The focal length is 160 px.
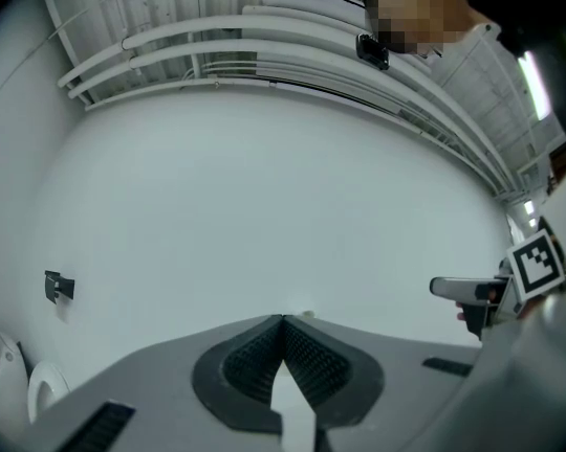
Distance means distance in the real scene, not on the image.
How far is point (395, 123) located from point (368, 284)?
1529 millimetres

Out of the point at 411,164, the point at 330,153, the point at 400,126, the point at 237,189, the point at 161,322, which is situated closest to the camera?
the point at 161,322

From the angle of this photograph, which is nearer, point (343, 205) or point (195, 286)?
point (195, 286)

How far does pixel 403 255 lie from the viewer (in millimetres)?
663

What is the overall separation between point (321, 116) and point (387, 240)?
0.896 metres

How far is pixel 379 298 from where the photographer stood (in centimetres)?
56.7

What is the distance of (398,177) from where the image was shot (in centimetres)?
86.7

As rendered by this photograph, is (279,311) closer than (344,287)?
Yes

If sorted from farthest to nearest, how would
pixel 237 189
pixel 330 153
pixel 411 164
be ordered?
1. pixel 411 164
2. pixel 330 153
3. pixel 237 189

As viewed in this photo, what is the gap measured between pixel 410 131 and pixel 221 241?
1.911 meters

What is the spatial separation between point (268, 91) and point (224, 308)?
1.414m

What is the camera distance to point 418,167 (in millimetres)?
976

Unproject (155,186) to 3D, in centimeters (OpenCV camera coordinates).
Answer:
(-57.2, -18.5, 59.0)

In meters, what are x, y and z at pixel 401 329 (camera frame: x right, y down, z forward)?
(0.539, 0.456, 0.530)

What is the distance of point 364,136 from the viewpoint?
3.147 feet

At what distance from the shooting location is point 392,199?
2.563ft

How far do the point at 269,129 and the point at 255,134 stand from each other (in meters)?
0.098

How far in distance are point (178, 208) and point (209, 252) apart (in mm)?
234

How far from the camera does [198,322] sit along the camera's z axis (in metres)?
0.434

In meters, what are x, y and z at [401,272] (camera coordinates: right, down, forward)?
(0.564, 0.214, 0.629)

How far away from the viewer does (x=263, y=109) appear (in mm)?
897

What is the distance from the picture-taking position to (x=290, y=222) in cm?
62.5

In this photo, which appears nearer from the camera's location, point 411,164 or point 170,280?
point 170,280
